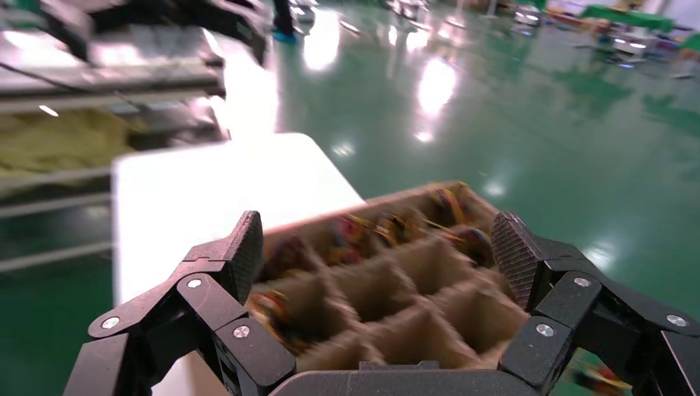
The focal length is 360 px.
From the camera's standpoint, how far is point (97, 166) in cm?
122.3

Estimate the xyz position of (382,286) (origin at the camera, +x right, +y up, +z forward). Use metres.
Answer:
(0.039, -0.110, 0.470)

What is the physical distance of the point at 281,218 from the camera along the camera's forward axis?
869 mm

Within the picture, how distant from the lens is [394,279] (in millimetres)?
461

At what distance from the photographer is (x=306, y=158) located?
108.9 cm

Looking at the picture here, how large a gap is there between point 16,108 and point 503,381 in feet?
4.613

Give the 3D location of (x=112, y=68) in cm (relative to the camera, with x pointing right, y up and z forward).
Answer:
(-72.6, 40.6, 108.0)

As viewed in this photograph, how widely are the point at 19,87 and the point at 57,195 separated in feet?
1.157

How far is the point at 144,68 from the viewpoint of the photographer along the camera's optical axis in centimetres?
110.2

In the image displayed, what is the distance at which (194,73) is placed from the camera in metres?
1.118

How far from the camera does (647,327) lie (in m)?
0.087

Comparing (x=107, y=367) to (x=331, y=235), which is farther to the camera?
(x=331, y=235)

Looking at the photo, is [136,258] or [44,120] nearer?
[136,258]

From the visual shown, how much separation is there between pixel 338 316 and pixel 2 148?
1246mm

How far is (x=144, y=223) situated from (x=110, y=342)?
842 millimetres

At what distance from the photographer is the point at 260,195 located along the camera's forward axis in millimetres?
924

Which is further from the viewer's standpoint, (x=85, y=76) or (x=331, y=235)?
(x=85, y=76)
